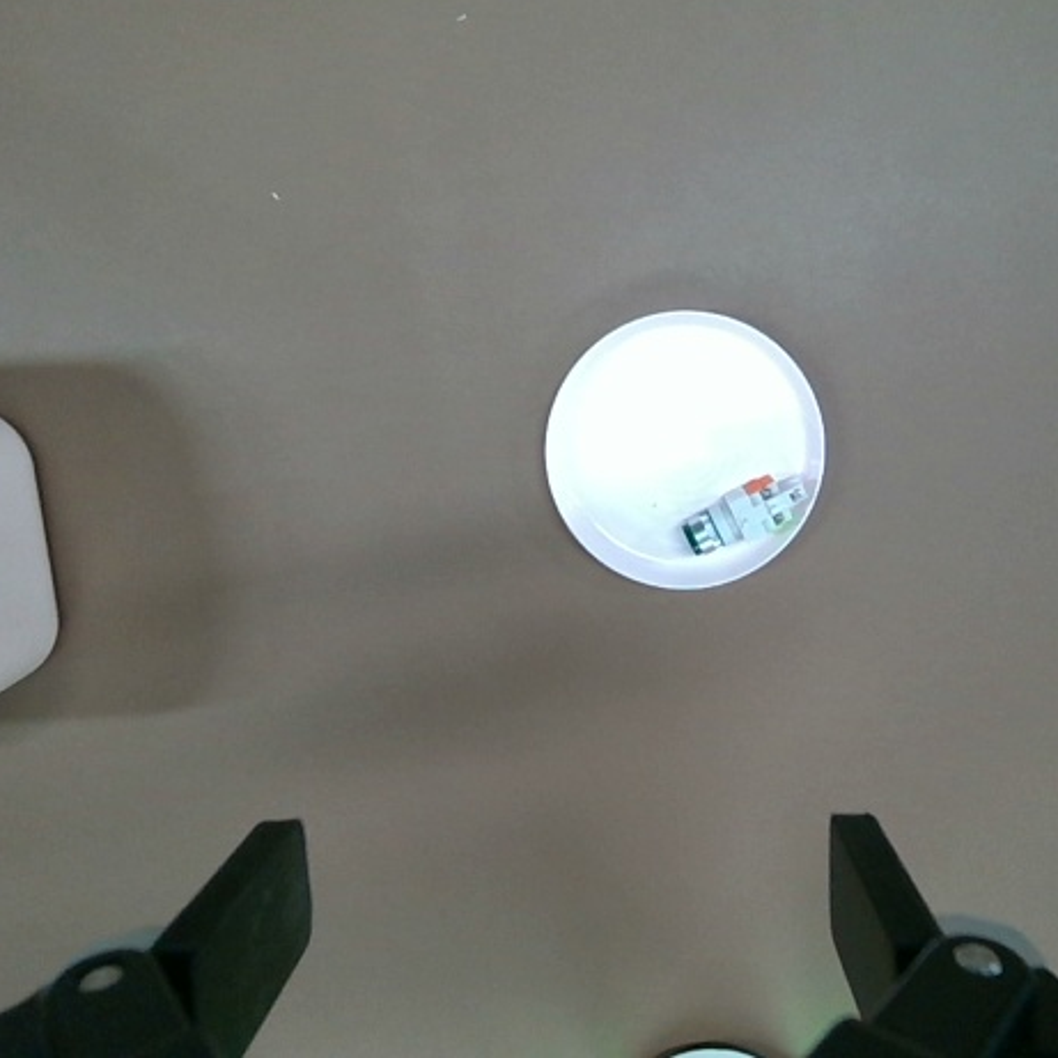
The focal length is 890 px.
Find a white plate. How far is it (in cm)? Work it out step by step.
Pixel: (685, 405)
Edge pixels: (587, 548), (783, 352)
Apparent span = sqrt((783 - 587)**2 + (548 - 352)**2) = 277 px
True span ~ 18.5 cm
Depth = focal length * true span / apparent span = 890 * 18.5 / 277 = 59.4 cm
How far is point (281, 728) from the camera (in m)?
0.650
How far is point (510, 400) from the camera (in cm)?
60.5
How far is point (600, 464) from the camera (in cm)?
60.4
